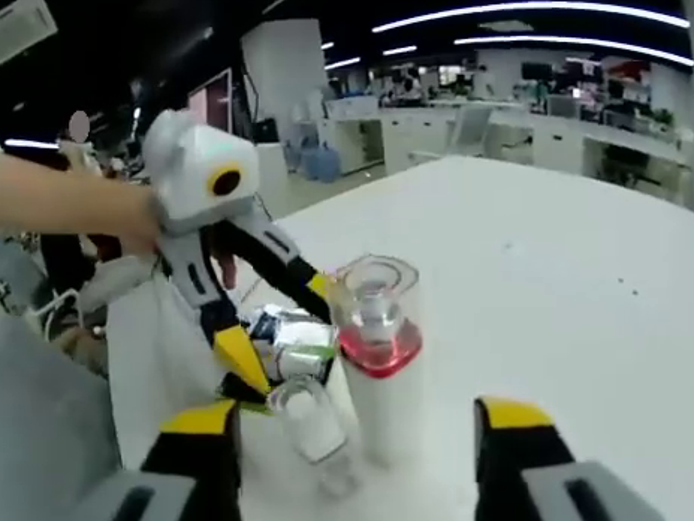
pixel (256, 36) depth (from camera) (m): 3.60
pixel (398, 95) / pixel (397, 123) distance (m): 2.43
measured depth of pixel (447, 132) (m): 2.28
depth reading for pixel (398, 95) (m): 4.63
